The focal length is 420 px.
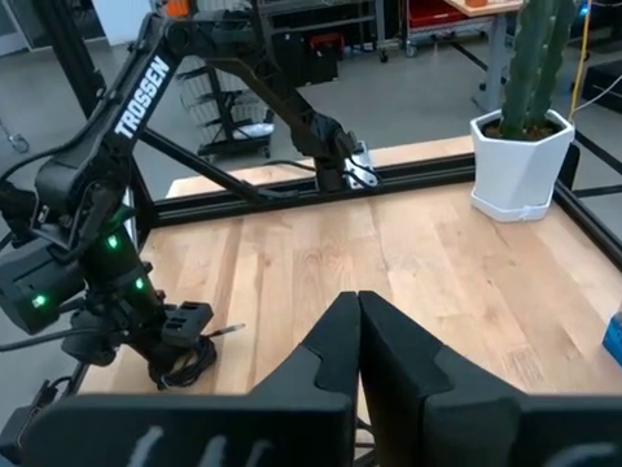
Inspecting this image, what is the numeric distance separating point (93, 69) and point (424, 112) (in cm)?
256.7

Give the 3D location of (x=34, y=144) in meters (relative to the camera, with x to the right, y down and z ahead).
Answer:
(-2.274, -0.729, 3.434)

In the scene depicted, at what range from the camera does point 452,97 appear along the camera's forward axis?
3.008 metres

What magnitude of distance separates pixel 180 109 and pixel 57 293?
3.519 metres

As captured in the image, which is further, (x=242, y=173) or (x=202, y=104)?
(x=202, y=104)

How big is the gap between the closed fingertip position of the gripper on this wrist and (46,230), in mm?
396

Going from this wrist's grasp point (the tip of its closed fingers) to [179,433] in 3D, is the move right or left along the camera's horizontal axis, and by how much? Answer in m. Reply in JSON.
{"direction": "left", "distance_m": 0.023}

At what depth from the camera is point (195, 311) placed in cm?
46.9

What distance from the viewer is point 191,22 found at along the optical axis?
452 mm

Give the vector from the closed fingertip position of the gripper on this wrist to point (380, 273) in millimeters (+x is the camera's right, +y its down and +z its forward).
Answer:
(89, 39, 500)

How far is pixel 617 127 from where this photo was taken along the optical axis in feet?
7.692

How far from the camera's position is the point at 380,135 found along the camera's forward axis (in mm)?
2695

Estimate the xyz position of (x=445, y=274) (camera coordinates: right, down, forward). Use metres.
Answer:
(0.188, 0.057, 0.587)

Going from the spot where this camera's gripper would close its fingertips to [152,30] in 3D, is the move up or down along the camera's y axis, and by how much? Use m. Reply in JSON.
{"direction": "up", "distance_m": 0.231}

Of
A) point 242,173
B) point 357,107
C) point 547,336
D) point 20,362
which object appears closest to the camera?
point 547,336

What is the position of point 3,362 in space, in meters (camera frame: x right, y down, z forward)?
(-1.244, 0.521, 1.683)

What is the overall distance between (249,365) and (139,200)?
409 millimetres

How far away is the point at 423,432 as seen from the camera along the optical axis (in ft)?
0.191

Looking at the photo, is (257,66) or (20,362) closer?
(257,66)

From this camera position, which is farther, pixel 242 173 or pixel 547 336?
pixel 242 173

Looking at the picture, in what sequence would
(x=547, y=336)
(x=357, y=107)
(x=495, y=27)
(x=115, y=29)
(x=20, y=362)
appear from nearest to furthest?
(x=547, y=336)
(x=20, y=362)
(x=495, y=27)
(x=357, y=107)
(x=115, y=29)

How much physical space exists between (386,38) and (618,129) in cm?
238.4

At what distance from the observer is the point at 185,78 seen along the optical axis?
2576mm

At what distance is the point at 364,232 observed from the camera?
69.0 centimetres

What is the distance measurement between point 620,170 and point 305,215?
6.528 feet

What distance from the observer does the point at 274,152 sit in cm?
267.1

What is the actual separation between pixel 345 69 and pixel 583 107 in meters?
2.060
